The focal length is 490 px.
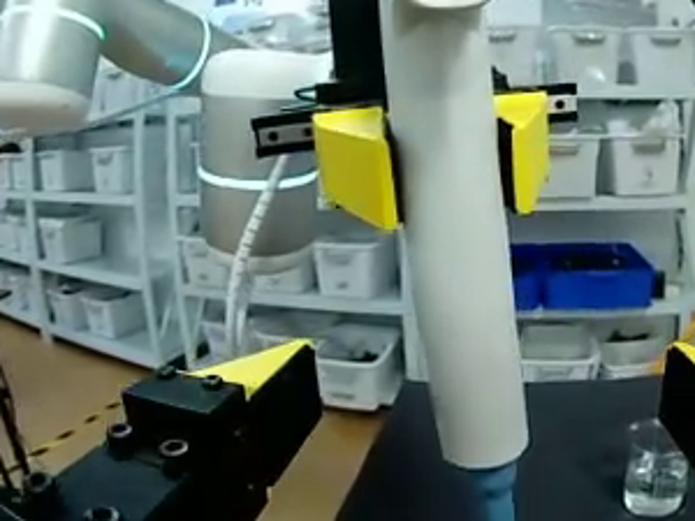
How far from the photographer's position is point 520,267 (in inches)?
79.50

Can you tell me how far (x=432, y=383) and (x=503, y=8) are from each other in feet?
7.864

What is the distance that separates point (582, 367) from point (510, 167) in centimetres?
182.9

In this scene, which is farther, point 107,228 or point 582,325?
point 107,228

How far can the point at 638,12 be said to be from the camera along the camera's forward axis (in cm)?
180.7

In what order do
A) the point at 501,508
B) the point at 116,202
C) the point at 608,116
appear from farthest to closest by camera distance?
the point at 116,202 > the point at 608,116 > the point at 501,508

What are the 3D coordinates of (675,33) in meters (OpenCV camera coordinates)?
(1.179, -0.829, 1.359)

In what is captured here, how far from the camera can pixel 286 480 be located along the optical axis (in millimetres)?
1687

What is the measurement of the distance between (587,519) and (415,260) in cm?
41.4

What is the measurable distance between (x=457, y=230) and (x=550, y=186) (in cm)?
166.7

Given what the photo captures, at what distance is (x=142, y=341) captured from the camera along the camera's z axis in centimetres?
272.4

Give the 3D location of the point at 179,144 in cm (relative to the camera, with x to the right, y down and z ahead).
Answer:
(-92.8, -56.7, 248.1)

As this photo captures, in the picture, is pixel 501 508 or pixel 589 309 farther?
pixel 589 309

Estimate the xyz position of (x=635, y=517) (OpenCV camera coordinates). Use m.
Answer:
(0.242, 0.258, 0.357)

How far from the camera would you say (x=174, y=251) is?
227.8 centimetres

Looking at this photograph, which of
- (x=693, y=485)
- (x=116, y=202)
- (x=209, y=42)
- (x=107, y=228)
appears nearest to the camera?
(x=693, y=485)

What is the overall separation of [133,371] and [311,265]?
1.349 meters

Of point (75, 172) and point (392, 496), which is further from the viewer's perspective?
point (75, 172)

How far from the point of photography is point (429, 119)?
9.5 cm

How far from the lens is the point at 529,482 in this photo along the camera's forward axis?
18.02 inches

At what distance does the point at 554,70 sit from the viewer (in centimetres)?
162.1

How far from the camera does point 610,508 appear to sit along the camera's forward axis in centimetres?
38.3

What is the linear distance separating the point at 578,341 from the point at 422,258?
208.4 centimetres
